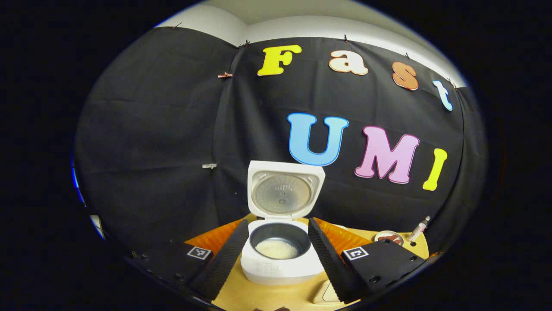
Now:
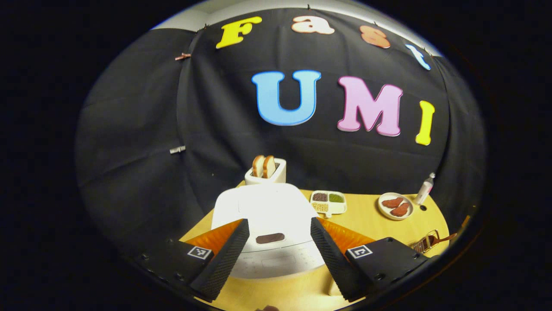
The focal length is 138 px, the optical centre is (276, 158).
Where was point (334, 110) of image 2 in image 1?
[355, 156]
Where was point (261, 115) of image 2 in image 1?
[291, 153]
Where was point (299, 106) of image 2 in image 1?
[324, 151]
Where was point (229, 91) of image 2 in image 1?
[266, 124]
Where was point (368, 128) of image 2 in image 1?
[381, 176]
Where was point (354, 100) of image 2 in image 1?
[373, 150]
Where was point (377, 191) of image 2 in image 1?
[377, 229]
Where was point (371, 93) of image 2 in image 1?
[390, 143]
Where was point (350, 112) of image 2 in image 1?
[368, 161]
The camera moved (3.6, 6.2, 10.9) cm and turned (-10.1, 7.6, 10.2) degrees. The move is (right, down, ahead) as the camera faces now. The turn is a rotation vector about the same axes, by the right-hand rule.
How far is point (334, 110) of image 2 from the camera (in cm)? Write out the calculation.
Same point in image 1: (355, 156)
Lens distortion: too large to triangulate
Depth ≈ 54.4 cm
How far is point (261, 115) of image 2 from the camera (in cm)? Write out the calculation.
Same point in image 1: (291, 153)
Lens distortion: too large to triangulate
Depth ≈ 64.4 cm
